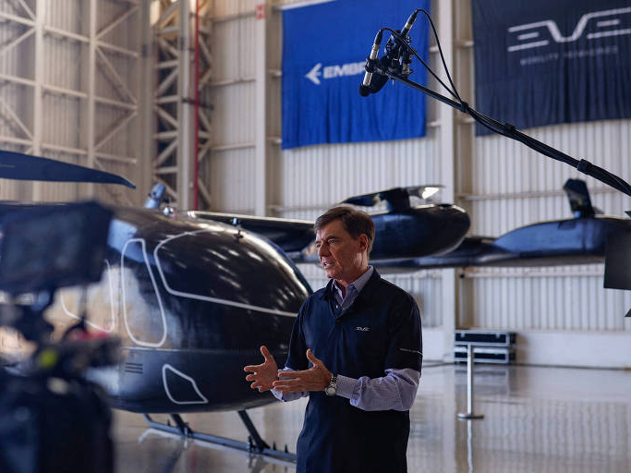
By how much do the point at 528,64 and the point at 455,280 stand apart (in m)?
4.58

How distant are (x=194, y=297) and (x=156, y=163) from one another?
14.5 meters

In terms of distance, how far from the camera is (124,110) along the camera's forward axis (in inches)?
716

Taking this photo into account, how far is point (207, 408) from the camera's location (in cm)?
463

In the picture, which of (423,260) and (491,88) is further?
(491,88)

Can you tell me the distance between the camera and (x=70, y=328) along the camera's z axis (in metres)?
0.65

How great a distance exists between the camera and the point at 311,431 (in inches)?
88.2

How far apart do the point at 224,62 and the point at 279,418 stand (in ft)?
41.0

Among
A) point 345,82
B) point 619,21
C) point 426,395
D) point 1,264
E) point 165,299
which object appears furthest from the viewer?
point 345,82

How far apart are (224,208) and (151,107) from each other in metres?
3.08

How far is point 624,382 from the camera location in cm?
1214

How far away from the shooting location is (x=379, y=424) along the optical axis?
2.18 meters

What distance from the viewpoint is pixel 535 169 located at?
1532 cm

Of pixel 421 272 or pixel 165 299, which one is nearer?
pixel 165 299

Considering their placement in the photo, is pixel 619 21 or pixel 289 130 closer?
pixel 619 21

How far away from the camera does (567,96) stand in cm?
1482

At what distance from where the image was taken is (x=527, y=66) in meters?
15.2

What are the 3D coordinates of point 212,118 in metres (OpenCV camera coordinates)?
(-2.59, -2.95, 18.89)

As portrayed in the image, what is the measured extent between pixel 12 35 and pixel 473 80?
976 centimetres

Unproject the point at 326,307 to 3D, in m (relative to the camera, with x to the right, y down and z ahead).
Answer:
(0.03, 0.21, 2.30)

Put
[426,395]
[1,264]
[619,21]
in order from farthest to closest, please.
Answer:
[619,21] > [426,395] > [1,264]

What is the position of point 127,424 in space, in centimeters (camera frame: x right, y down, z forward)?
(-195, 196, 785)

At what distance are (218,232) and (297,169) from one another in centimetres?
1272
